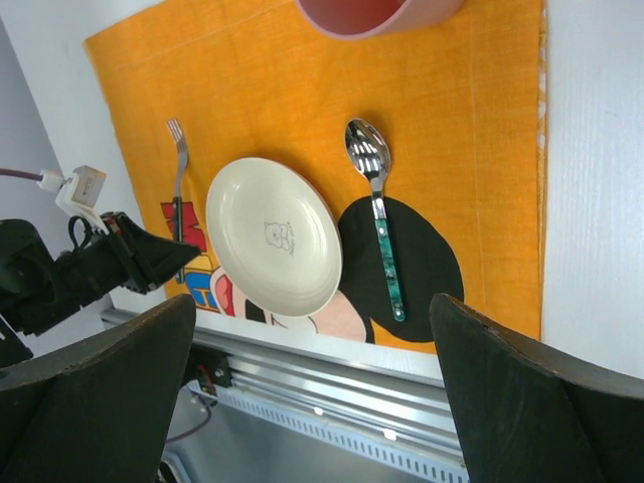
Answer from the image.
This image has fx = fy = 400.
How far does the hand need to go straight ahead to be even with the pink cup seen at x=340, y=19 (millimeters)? I'd say 178 millimeters.
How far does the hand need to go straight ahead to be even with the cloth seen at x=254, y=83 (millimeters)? I'd say 320 millimeters.
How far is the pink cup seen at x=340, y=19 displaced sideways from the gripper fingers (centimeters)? 1.6 centimeters right, more or less.
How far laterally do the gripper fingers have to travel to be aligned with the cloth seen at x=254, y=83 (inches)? Looks like 2.6 inches left.
